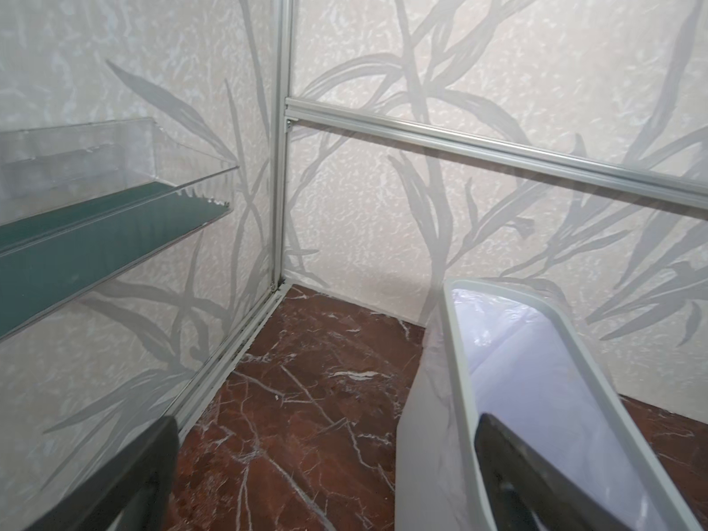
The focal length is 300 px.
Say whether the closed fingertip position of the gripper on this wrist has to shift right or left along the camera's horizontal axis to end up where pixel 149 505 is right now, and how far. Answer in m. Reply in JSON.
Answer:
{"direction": "left", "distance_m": 0.046}

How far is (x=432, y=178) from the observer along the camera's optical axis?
59.4cm

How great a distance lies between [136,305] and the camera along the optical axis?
382 millimetres

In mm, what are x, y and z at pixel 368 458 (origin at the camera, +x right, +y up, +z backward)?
(20, -278, -465)

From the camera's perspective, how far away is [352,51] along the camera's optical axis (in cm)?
52.3

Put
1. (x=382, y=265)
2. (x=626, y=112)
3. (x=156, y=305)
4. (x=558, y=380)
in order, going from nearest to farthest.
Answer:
(x=558, y=380) < (x=156, y=305) < (x=626, y=112) < (x=382, y=265)

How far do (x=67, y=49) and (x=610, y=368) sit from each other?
98.4 centimetres

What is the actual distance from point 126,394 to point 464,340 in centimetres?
48.8

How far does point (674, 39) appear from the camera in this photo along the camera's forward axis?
1.439ft

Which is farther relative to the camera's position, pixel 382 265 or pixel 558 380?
pixel 382 265

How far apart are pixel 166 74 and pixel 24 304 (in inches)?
11.35

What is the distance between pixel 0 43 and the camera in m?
0.194

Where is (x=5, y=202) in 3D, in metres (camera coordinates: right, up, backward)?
(-0.288, 0.049, -0.217)

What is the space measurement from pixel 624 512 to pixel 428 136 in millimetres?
481

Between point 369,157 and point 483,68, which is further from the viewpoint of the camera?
point 369,157

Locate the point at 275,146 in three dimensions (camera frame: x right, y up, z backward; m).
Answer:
(-0.166, 0.232, -0.607)

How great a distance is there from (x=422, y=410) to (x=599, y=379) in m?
0.173

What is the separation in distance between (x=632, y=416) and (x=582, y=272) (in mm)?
283

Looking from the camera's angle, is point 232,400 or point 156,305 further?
point 232,400

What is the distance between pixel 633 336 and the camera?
64.5cm

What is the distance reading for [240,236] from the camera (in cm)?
59.5

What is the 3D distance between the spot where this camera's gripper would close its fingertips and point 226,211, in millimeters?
290

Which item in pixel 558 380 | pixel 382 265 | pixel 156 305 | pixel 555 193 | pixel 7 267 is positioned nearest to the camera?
pixel 7 267

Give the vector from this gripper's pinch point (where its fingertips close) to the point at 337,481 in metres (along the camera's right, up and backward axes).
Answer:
(-0.015, -0.240, -0.337)

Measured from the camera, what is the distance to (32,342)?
26.6 centimetres

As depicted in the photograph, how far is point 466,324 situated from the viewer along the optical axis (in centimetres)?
41.3

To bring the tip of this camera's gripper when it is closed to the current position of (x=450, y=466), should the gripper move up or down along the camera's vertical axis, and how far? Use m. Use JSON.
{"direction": "down", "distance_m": 0.093}
